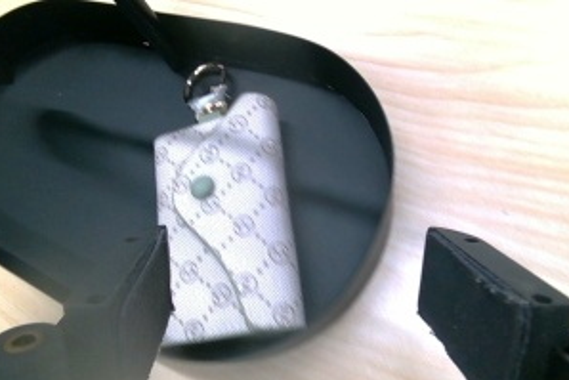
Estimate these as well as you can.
The grey patterned key pouch measures 5.9 cm across.
From the viewpoint of this photo, the grey patterned key pouch is 17.6 cm away.
